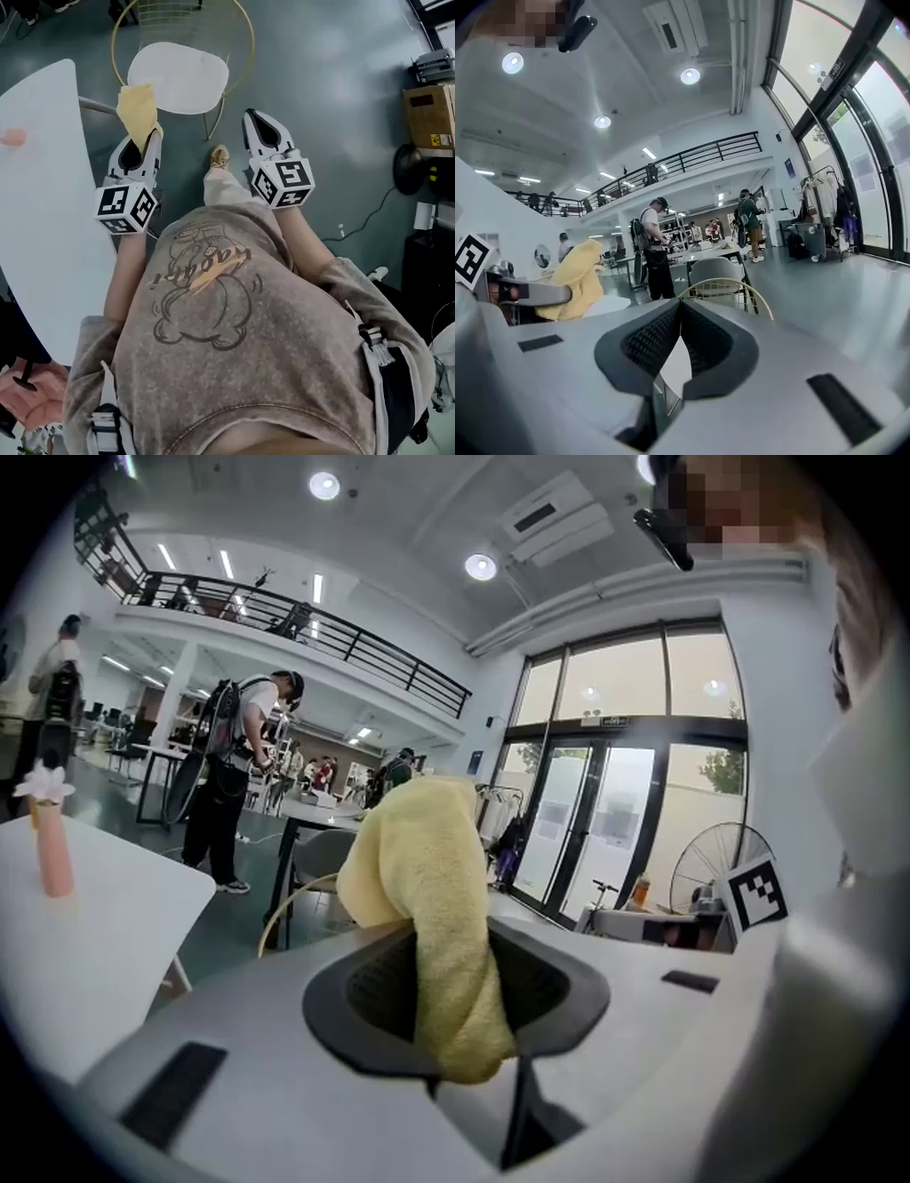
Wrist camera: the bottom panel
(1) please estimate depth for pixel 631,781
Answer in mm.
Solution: The camera is 2105 mm from pixel 631,781.
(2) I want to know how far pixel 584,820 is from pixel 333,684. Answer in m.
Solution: roughly 4.288 m
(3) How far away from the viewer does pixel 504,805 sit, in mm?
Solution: Pixel 504,805 sits about 3094 mm away.
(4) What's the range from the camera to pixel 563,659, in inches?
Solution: 123.3 in or so.
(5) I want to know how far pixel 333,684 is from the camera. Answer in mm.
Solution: Around 2923 mm.
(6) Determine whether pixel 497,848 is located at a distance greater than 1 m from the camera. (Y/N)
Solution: Y
